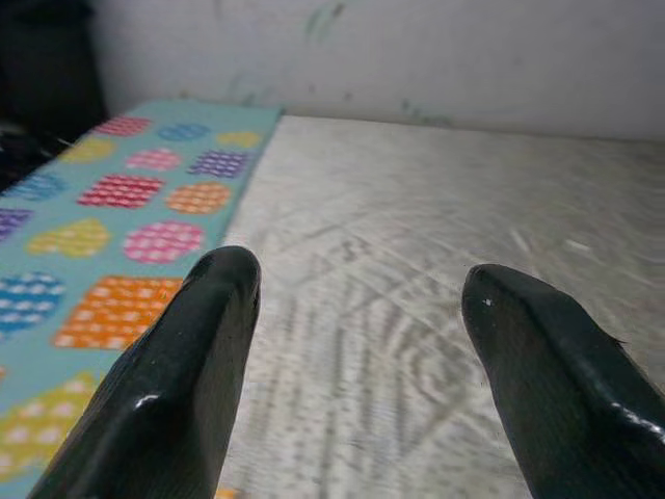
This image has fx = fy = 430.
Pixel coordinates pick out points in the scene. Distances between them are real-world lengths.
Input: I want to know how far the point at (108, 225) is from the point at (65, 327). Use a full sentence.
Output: The point at (108, 225) and the point at (65, 327) are 25.2 cm apart.
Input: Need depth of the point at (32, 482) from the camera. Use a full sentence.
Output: The point at (32, 482) has a depth from the camera of 39.4 cm.
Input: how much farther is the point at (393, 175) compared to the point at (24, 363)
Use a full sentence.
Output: The point at (393, 175) sits deeper in the scene than the point at (24, 363), by 50.6 cm.
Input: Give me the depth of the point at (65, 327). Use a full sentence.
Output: The camera is separated from the point at (65, 327) by 55.2 cm.
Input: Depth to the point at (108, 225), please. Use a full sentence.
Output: The point at (108, 225) has a depth from the camera of 75.1 cm.
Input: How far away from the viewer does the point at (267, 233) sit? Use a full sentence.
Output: The camera sees the point at (267, 233) at a depth of 76.8 cm.
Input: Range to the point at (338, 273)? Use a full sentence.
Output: Relative to the camera, the point at (338, 273) sits at a depth of 68.4 cm.
